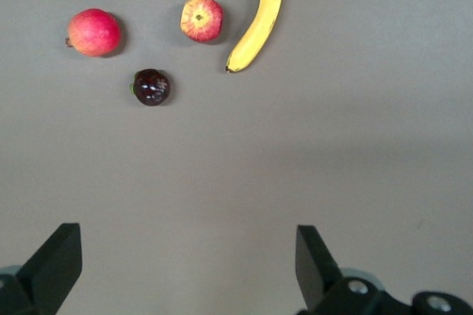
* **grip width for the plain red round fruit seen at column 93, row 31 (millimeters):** 78
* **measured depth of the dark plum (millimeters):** 580
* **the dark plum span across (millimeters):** 62
